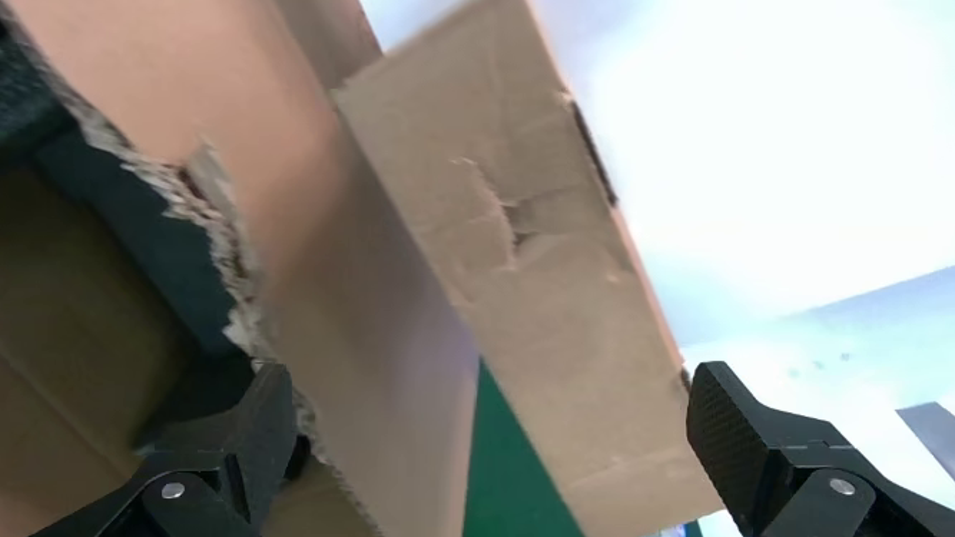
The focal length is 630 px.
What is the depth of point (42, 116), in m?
0.340
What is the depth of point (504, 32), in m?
0.136
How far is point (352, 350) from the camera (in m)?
0.303
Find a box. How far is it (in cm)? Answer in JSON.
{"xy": [460, 108], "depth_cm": 14.5}
